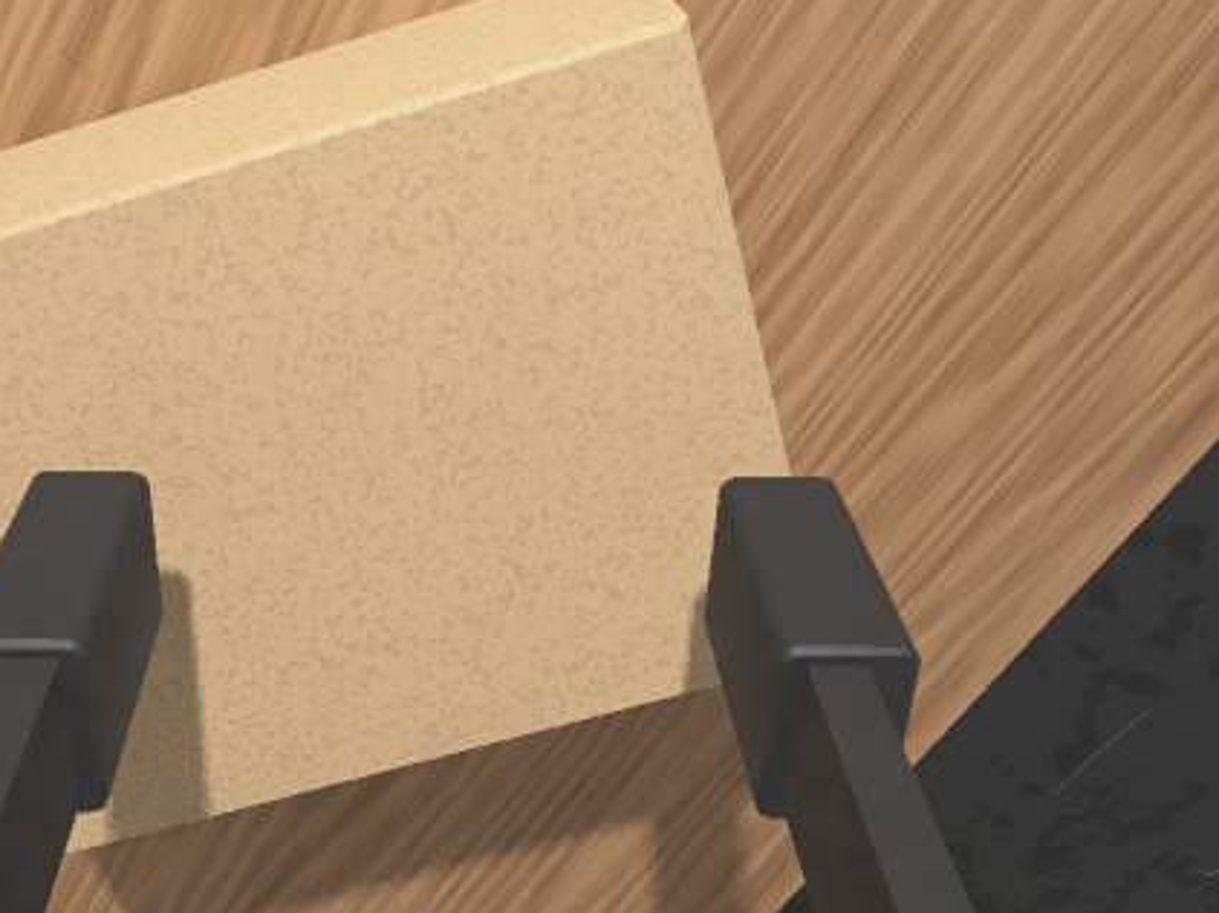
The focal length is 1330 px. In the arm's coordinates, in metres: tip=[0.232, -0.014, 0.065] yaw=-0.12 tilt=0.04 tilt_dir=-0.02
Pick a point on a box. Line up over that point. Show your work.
Box: pixel (327, 382)
Spot straight below the gripper: (429, 473)
Gap right in the image: about -0.010 m
Gap up in the image: about 0.011 m
Image right, in the arm's axes = (cos(yaw), sin(yaw)) = (cos(-0.12), sin(-0.12)) = (0.993, -0.120)
Image up, in the arm's axes = (-sin(yaw), cos(yaw)) = (0.120, 0.993)
Move = gap right * image right + gap up * image up = -0.010 * (0.993, -0.120) + 0.011 * (0.120, 0.993) = (-0.009, 0.012) m
Target = tip + move = (0.232, -0.014) + (-0.009, 0.012) = (0.223, -0.002) m
Length of the move = sqrt((-0.009)^2 + 0.012^2) = 0.015 m
Lined up to begin with (within 0.02 m)? 0.015 < 0.02, so yes
